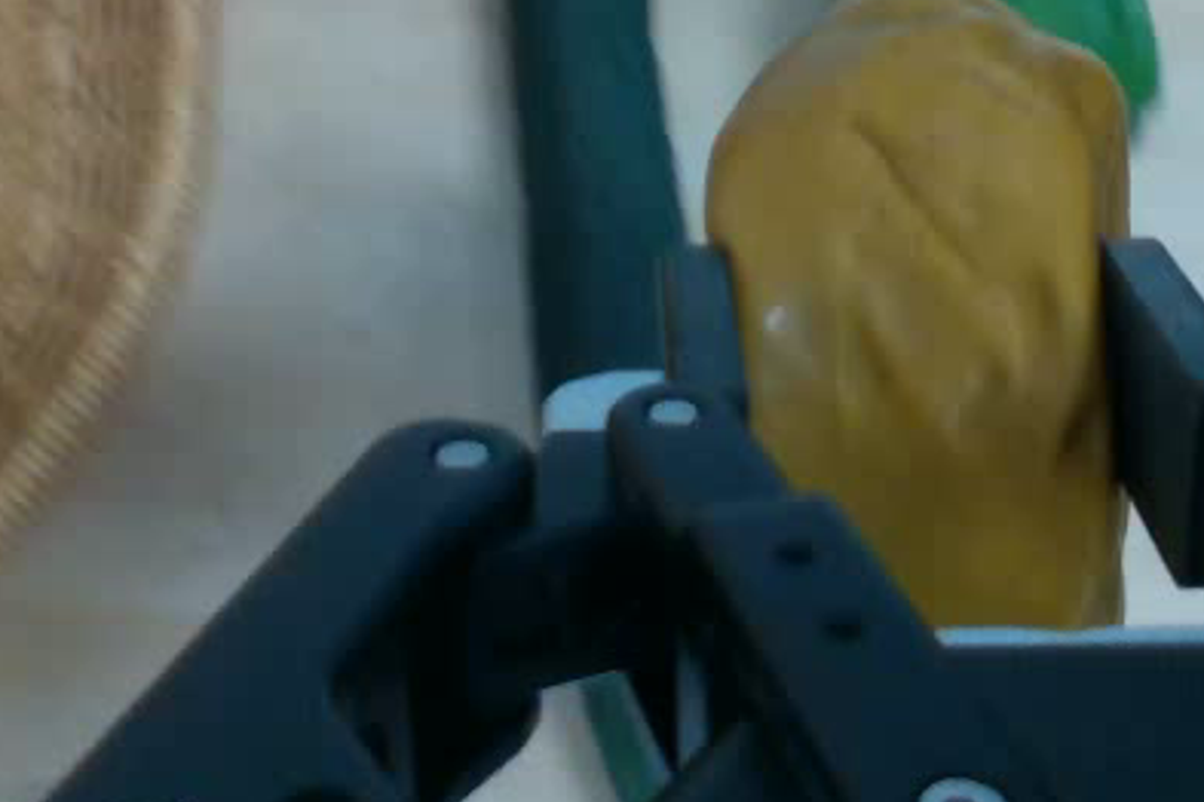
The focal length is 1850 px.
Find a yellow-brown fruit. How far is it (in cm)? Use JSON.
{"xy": [938, 273], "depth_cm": 18.7}
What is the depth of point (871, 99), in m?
0.197
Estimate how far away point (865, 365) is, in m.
0.185
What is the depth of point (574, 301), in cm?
39.5
